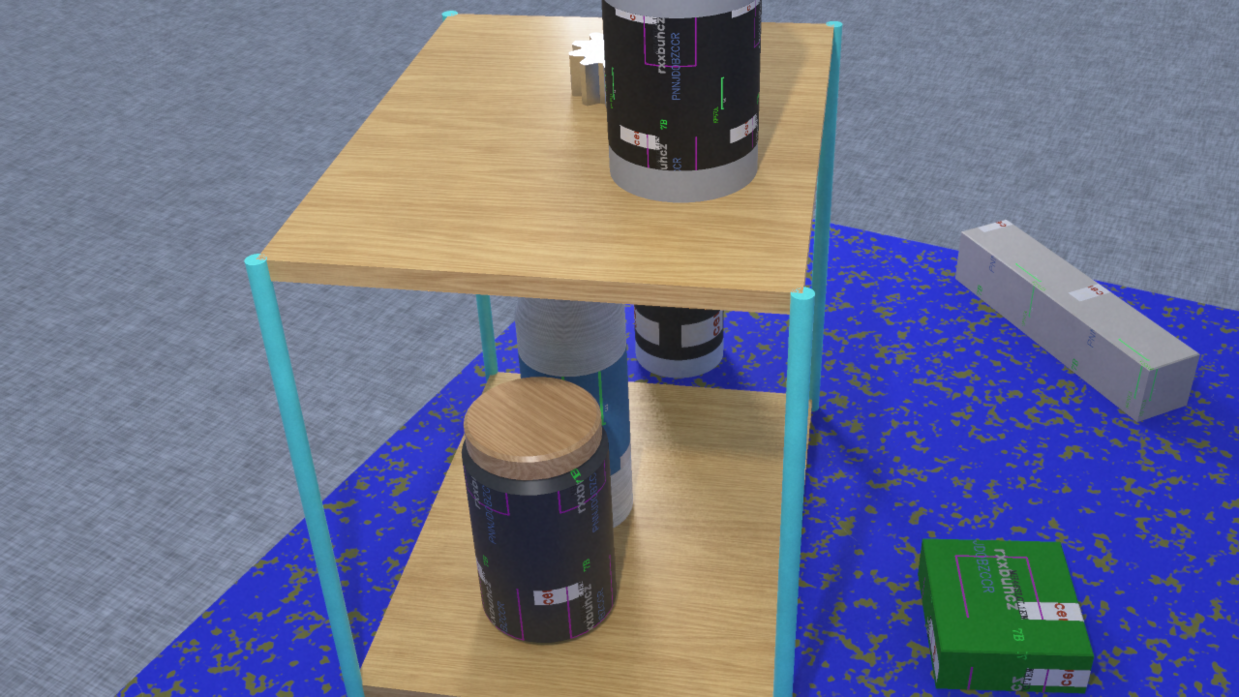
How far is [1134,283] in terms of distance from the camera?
2422mm

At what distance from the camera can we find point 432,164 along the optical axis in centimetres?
58.9

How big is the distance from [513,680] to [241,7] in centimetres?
356.9

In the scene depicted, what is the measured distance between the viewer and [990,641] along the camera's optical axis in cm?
65.1

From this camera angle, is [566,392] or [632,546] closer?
[566,392]

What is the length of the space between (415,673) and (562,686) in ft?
0.256

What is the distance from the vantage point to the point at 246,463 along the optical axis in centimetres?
208.3

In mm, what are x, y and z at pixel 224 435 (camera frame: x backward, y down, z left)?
(-2146, 144, 657)

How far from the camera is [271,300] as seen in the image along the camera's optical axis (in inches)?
20.92

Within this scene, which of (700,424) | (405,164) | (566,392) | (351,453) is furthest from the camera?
(351,453)

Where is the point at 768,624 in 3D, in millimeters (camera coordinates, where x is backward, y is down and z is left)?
(-691, 148, -80)

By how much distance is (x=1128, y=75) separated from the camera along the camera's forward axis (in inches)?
125.94

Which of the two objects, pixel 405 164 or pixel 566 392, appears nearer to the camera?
pixel 405 164

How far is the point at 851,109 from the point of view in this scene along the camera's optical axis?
121.99 inches

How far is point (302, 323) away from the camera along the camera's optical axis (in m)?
2.417

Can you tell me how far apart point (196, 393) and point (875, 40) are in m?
2.070

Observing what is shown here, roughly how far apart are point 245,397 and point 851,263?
4.863 feet

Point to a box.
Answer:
[1003, 617]
